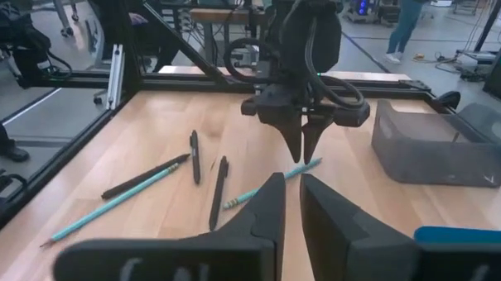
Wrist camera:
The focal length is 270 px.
Question: When laying out callouts, which side of the black pen at (x=224, y=165), left or right, is nearer the gripper? Return JSON.
Answer: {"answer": "right"}

Question: To get closer to the blue pencil at (x=233, y=202), which way should the gripper slide sideways in the camera's view, left or right? Return JSON.
Answer: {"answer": "left"}

Question: For 'the gripper does not have the blue pencil at (x=233, y=202) on its ___ side' to be accurate in the camera view, which word goes in the blank, right or left? Return JSON.
Answer: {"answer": "right"}

